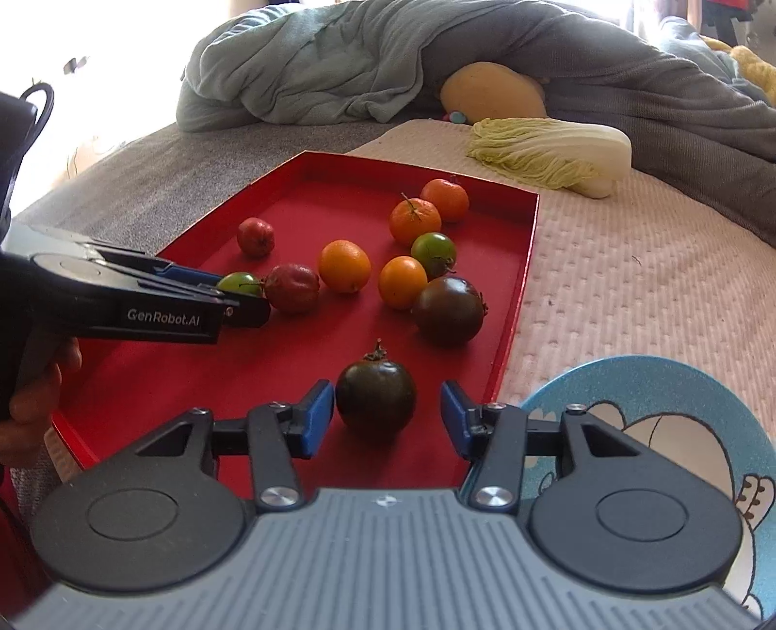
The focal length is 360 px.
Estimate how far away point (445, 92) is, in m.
0.507
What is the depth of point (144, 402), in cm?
18.2
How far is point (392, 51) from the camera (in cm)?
49.4
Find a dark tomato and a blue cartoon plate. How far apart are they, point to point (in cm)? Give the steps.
Dark tomato: pixel (376, 398), depth ≈ 13.9 cm
Blue cartoon plate: pixel (679, 436), depth ≈ 14.2 cm
Difference across the image ≈ 16.3 cm
Depth difference = 14.2 − 13.9 = 0.3 cm
Total distance = √(difference across the image² + depth difference²) = √(16.3² + 0.3²) = 16.3 cm
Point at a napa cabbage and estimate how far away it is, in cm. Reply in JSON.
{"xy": [553, 155], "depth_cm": 32.4}
